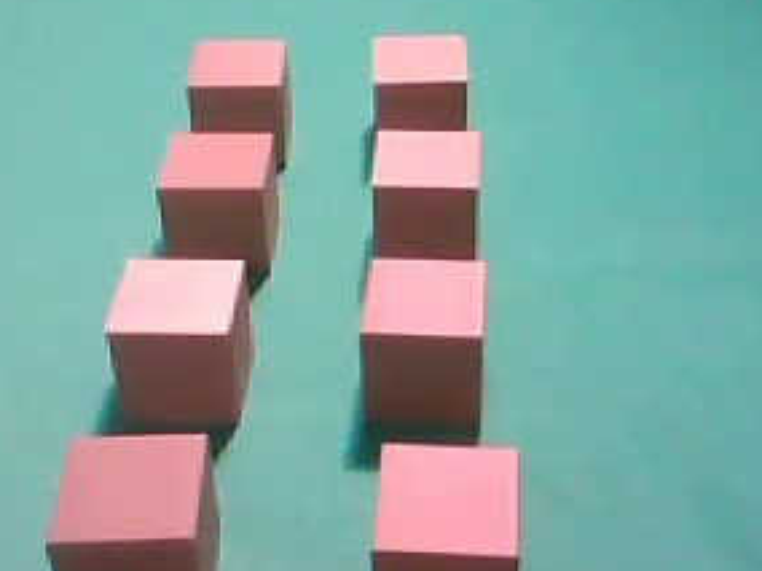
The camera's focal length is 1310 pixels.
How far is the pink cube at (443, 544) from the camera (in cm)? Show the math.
Real size ≈ 2.9 cm
Endpoints: (374, 544), (519, 544)
Size in pixels = 519 − 374 = 145 px
Depth = focal length × real size ÷ size in pixels = 1310 × 2.9 ÷ 145 = 26.2 cm
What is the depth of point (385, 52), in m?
0.431
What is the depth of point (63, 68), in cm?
49.1
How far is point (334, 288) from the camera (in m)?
0.380
